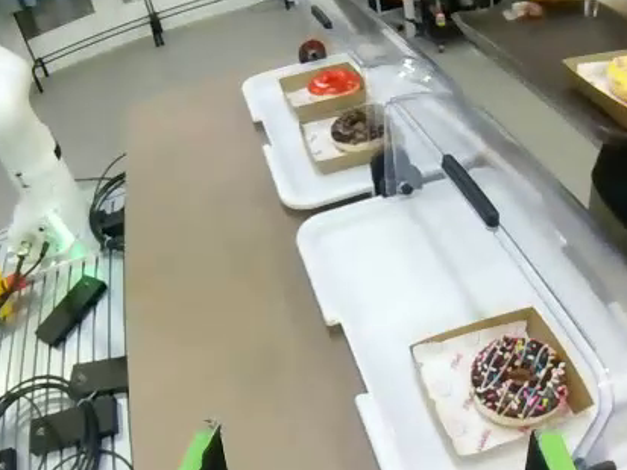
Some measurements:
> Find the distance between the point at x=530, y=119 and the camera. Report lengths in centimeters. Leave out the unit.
237.6
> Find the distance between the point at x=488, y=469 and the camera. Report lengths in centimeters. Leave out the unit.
44.3
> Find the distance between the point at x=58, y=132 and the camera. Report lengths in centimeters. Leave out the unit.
312.2
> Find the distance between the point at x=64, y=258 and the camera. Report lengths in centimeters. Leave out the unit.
101.6
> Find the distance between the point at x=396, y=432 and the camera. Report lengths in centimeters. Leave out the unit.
48.9
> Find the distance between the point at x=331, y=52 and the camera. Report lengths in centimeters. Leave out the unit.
112.8
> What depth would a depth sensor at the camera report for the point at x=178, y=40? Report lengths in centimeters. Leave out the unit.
384.1
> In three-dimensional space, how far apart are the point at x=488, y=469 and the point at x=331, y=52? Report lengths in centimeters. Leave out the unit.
91.7
